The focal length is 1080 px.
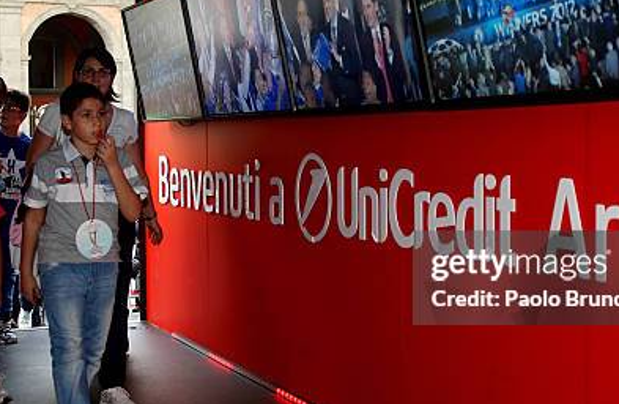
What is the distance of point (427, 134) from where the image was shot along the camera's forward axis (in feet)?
13.5

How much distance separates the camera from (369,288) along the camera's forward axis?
178 inches

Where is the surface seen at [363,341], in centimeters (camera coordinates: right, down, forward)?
(23, 59, 460)

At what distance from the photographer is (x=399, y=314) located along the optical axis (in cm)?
432

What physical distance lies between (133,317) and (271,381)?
2.86 meters

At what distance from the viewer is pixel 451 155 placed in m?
3.96

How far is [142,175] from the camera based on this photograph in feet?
15.0

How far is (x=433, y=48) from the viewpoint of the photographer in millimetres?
3663

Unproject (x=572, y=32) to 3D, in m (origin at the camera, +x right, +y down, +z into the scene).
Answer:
(0.74, -0.48, 3.01)

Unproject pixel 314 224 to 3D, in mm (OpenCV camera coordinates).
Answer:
(22, 105, 4970)

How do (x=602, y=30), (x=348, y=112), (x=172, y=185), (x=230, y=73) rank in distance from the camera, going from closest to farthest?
(x=602, y=30) → (x=348, y=112) → (x=230, y=73) → (x=172, y=185)

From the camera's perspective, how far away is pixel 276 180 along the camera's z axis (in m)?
5.38

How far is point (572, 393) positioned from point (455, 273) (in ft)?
2.26

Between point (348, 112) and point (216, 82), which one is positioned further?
point (216, 82)

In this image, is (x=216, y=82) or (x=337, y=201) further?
(x=216, y=82)

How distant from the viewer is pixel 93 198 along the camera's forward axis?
13.7 ft

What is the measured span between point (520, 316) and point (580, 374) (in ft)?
1.07

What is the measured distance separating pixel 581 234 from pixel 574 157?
24 centimetres

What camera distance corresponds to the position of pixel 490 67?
3.39 metres

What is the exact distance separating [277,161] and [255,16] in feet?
2.43

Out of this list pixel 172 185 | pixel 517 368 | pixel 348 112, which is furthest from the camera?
pixel 172 185

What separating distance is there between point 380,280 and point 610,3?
189 centimetres

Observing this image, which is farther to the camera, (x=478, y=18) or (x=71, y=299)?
(x=71, y=299)
